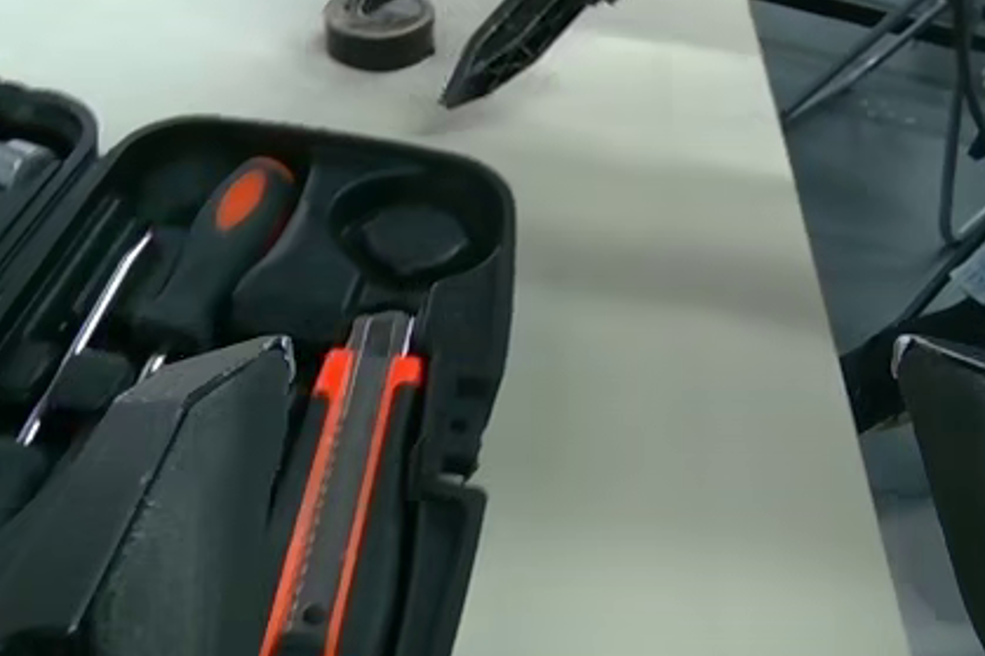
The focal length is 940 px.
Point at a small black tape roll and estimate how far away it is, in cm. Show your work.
Location: (382, 27)
Opposite edges: (326, 33), (434, 29)
Size in the image = √((434 − 326)² + (33 − 29)²) = 108 px
Actual size ≈ 4.7 cm
Depth = focal length × actual size / size in the image = 940 × 4.7 / 108 = 40.9 cm
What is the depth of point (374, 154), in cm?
31.8
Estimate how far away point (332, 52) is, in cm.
39.7
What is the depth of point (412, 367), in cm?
26.5
